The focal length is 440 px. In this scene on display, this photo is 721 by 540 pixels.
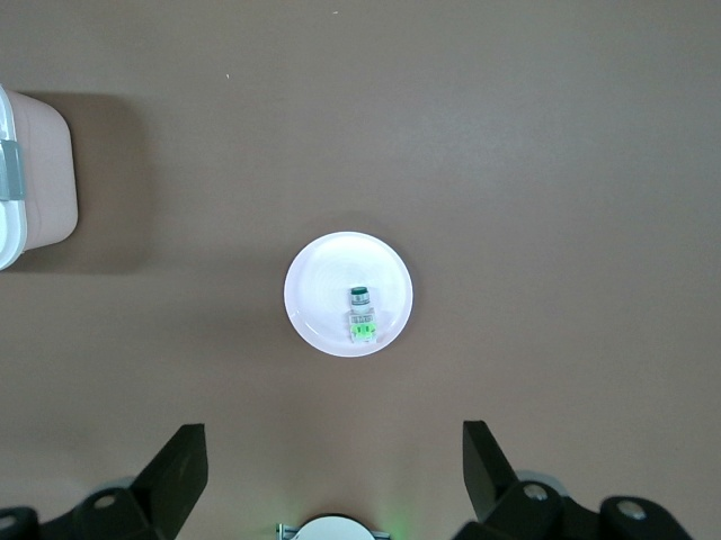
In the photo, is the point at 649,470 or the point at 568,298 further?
the point at 649,470

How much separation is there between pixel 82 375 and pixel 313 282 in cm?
40.5

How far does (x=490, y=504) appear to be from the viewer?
0.12m

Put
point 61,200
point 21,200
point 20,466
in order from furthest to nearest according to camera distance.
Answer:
point 20,466
point 61,200
point 21,200

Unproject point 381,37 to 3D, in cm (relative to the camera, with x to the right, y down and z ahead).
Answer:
(2.4, -31.1, 57.5)

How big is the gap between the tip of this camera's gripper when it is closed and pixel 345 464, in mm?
586

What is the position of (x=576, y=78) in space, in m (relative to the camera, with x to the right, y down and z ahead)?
(0.283, -0.257, 0.573)

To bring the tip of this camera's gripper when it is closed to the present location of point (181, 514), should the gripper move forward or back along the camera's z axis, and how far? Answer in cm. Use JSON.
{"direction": "back", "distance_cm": 3.4}

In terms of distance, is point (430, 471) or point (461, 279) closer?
point (461, 279)

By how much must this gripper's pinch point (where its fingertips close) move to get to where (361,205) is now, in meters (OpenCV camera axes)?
(0.008, -0.154, 0.453)

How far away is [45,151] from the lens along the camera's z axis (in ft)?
1.78

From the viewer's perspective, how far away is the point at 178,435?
0.14 meters

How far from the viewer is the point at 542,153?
0.59m

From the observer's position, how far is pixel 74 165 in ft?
2.05

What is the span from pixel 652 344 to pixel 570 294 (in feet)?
0.48

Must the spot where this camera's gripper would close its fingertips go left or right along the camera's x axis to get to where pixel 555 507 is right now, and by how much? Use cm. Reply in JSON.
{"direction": "right", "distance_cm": 5.5}

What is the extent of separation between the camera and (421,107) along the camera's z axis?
58.9 cm

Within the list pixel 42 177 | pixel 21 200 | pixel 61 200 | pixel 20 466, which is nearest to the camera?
pixel 21 200

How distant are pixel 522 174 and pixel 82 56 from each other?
62.7 cm

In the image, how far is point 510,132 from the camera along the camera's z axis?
0.59 m

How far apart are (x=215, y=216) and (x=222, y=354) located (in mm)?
212

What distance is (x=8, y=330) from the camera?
677 millimetres

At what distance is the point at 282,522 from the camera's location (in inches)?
28.33

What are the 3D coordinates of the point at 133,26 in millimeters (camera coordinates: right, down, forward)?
(-311, -333, 585)

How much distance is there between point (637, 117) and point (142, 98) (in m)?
0.68

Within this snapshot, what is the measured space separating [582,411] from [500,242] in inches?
11.56

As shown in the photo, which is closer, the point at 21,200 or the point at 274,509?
the point at 21,200
